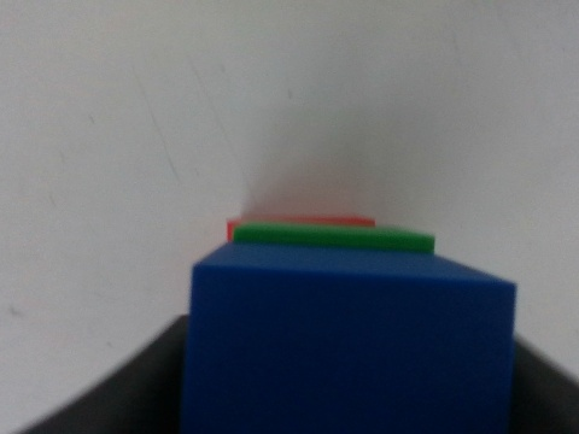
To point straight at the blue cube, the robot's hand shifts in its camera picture up.
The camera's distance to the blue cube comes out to 0.099 meters.
